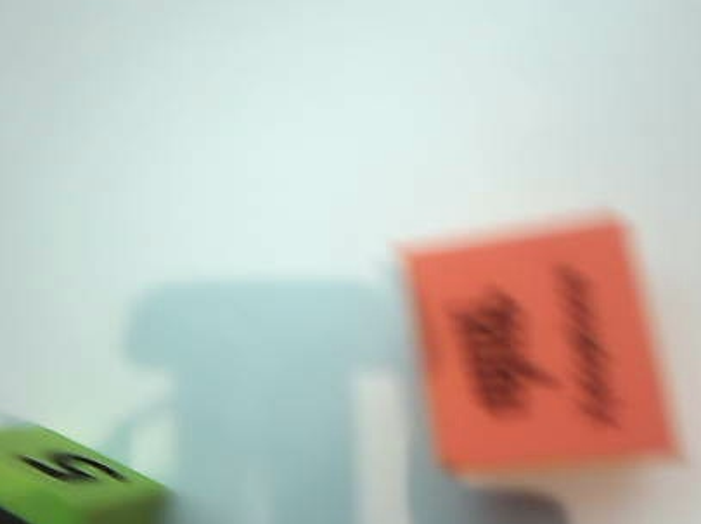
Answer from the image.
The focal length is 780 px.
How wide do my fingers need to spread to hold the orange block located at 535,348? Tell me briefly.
The width of the orange block located at 535,348 is 4.9 cm.
